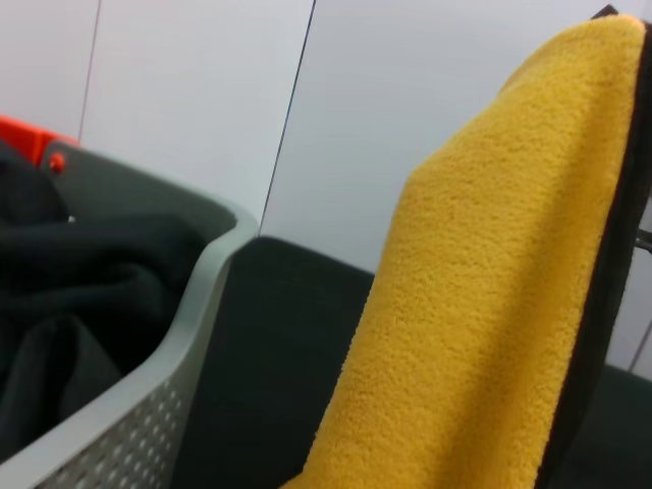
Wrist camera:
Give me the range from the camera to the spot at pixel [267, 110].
78.0 centimetres
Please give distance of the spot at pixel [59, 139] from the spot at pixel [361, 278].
55.1 centimetres
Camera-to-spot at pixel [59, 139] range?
33.4 centimetres
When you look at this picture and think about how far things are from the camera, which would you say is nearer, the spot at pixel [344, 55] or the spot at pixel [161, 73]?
the spot at pixel [161, 73]
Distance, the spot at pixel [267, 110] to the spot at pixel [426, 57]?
20.8 centimetres
